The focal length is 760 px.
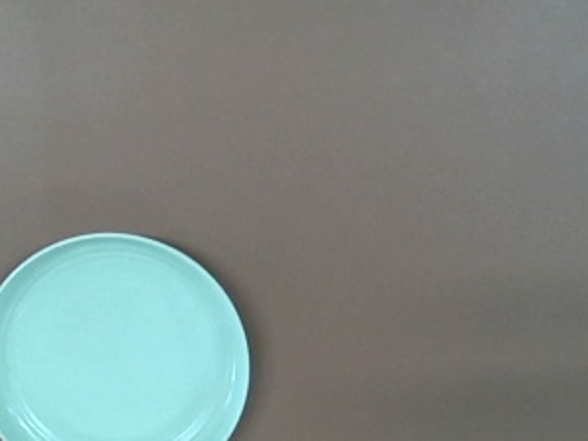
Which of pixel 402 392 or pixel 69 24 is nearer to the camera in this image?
pixel 69 24

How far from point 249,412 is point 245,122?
21.6 centimetres

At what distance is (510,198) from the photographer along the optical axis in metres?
0.566

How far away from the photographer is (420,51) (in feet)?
1.805

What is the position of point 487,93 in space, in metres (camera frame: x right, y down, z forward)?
(0.133, -0.089, 0.557)

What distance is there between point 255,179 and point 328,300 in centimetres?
10.4

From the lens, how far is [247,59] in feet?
1.773

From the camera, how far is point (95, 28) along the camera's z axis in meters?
0.529

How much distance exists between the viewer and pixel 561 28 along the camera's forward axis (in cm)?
55.7

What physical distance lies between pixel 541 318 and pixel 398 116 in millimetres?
182

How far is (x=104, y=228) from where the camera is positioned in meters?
0.544

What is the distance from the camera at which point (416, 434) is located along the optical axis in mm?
579

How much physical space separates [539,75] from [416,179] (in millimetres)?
110

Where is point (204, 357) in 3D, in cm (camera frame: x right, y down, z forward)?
(-6.6, 10.1, 55.2)

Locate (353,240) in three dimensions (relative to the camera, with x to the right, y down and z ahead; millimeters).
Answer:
(42, 15, 560)

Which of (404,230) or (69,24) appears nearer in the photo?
(69,24)

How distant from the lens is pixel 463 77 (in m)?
0.555

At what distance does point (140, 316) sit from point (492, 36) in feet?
1.044

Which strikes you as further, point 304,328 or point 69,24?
point 304,328

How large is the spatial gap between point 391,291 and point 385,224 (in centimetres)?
4.9

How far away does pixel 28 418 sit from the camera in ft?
1.786
